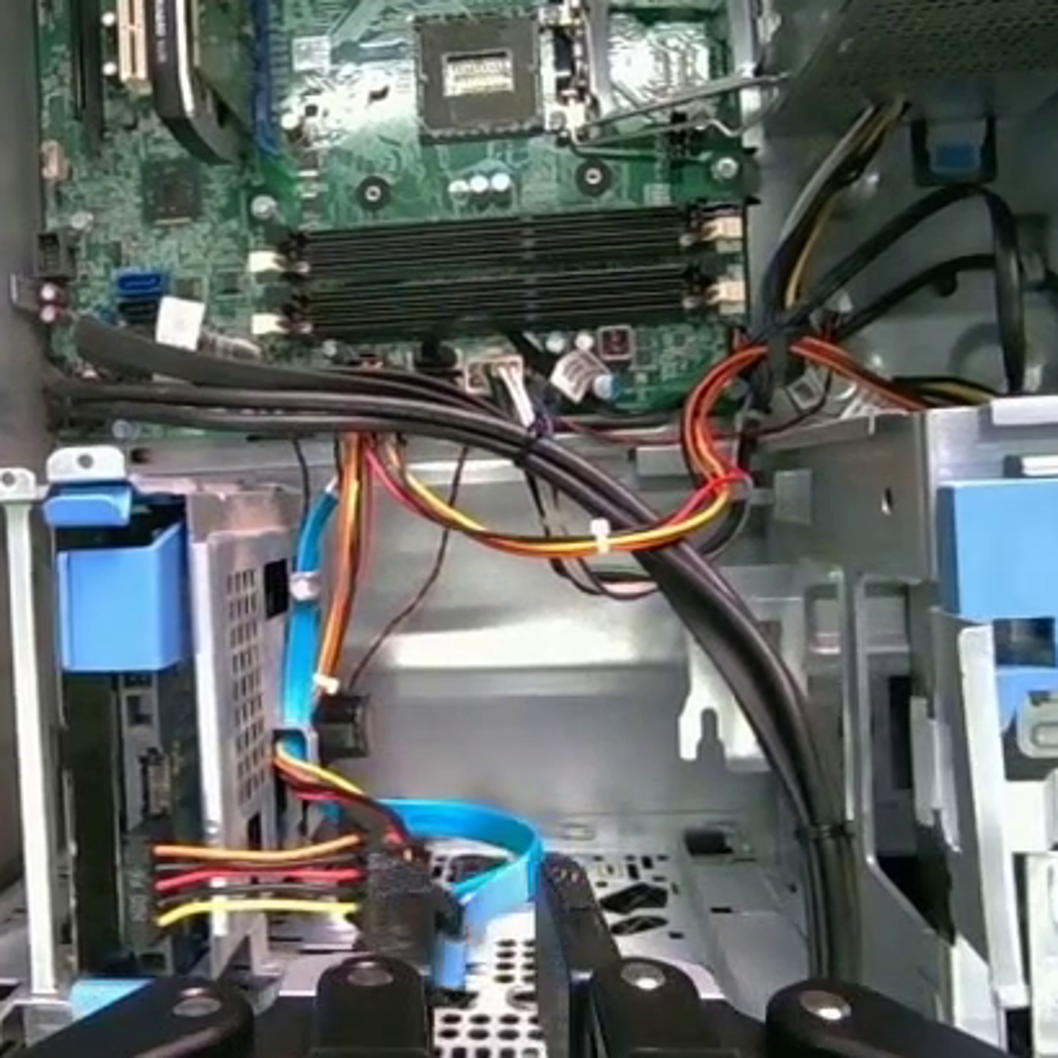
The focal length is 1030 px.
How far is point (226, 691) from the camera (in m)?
0.238
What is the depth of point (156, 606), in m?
0.217
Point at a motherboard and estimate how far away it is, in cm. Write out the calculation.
Pixel: (376, 115)
Opposite edges: (45, 139), (741, 139)
Size in pixels = 741 - 45 = 696 px
Actual size ≈ 24.3 cm
Distance from the camera = focal length · actual size / size in pixels = 1030 · 24.3 / 696 = 36.0 cm
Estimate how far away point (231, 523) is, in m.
0.256
